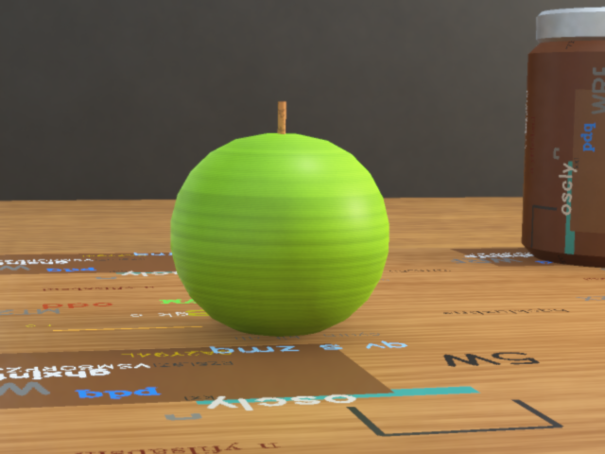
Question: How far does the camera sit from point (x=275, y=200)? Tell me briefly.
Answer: Maybe 365 millimeters.

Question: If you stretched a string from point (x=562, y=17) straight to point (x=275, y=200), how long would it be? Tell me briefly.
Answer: Just about 260 millimeters.

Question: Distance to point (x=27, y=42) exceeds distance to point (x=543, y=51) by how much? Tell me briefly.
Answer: By about 312 millimeters.

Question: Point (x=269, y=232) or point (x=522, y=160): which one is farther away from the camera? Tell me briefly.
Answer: Point (x=522, y=160) is further.

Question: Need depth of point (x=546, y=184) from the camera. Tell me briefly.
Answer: Approximately 582 millimeters.

